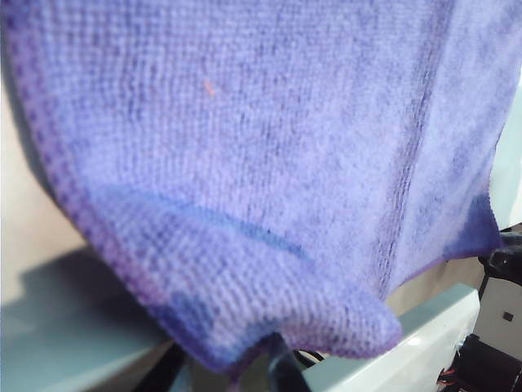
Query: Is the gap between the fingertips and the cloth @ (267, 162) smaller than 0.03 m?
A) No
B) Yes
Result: A) No
